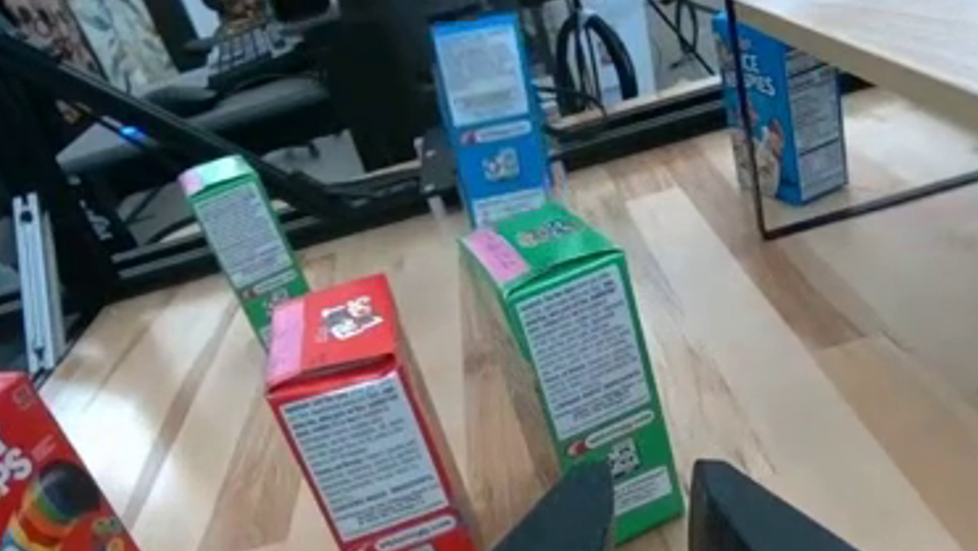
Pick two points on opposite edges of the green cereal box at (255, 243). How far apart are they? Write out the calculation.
Physical size ≈ 4.1 cm
Endpoints: (218, 262), (280, 231)
Size in pixels = √((280 − 218)² + (262 − 231)²) = 69 px
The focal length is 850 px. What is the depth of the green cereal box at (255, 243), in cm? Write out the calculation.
Distance from the camera = focal length × physical size ÷ size in pixels = 850 × 4.1 ÷ 69 = 50.5 cm
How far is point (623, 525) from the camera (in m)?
0.336
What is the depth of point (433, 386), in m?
0.499
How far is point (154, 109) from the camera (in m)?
0.713
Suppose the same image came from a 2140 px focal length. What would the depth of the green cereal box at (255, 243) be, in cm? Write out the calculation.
Distance from the camera = focal length × physical size ÷ size in pixels = 2140 × 4.1 ÷ 69 = 127.2 cm
